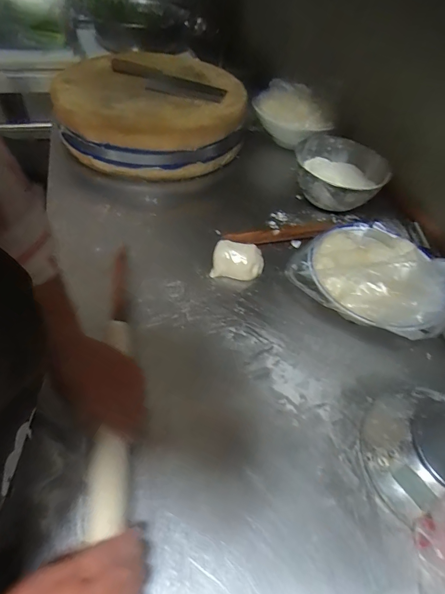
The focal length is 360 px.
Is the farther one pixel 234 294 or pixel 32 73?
pixel 32 73

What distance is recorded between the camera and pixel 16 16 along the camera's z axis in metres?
1.141

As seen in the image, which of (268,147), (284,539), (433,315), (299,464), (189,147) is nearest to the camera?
(284,539)

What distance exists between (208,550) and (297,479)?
131mm

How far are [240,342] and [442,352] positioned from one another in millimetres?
332

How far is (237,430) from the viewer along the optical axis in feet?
1.576

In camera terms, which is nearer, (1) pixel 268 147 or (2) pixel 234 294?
(2) pixel 234 294

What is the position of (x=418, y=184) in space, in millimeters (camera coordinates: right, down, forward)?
(504, -290, 928)

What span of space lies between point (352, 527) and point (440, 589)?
0.310 ft

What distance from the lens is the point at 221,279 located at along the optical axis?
652 mm

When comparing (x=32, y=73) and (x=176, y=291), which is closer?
(x=176, y=291)

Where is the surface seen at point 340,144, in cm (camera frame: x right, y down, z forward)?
(27.7, -35.6, 84.2)

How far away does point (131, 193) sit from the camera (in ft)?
2.672

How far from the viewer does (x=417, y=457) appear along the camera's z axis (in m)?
0.433

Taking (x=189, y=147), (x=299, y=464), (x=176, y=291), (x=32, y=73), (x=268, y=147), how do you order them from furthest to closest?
(x=32, y=73) → (x=268, y=147) → (x=189, y=147) → (x=176, y=291) → (x=299, y=464)

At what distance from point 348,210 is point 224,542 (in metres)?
0.664

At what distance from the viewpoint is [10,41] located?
1.158 m

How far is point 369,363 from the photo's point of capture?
1.857 ft

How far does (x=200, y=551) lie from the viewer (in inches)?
15.60

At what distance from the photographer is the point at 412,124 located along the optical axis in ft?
2.299

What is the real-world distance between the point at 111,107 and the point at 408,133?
0.646 metres

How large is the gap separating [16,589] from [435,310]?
0.571 metres

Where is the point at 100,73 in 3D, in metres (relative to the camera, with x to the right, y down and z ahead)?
(-0.310, -0.569, 0.916)
